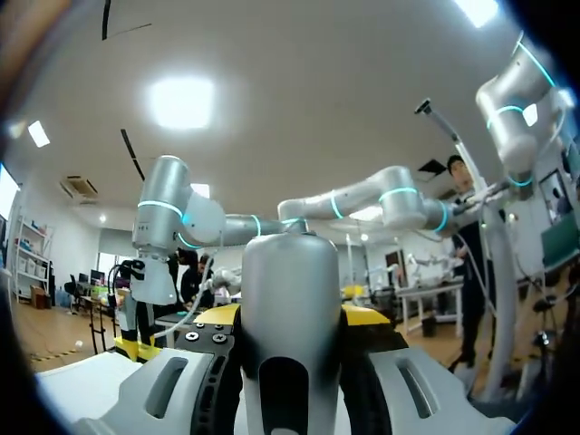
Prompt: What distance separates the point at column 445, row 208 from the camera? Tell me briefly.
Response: Somewhere near 0.55 m.

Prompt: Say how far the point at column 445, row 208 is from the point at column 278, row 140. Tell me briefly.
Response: Approximately 1.98 m.

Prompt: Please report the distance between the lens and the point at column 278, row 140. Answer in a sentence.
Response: It's roughly 2.12 m from the lens.

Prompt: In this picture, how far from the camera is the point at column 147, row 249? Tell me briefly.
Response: Estimated at 0.26 m.

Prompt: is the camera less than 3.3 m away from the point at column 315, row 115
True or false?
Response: true

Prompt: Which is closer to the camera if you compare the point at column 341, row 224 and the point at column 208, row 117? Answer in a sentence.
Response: The nearer one is the point at column 208, row 117.

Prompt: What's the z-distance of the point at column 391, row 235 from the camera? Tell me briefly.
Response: About 5.21 m.

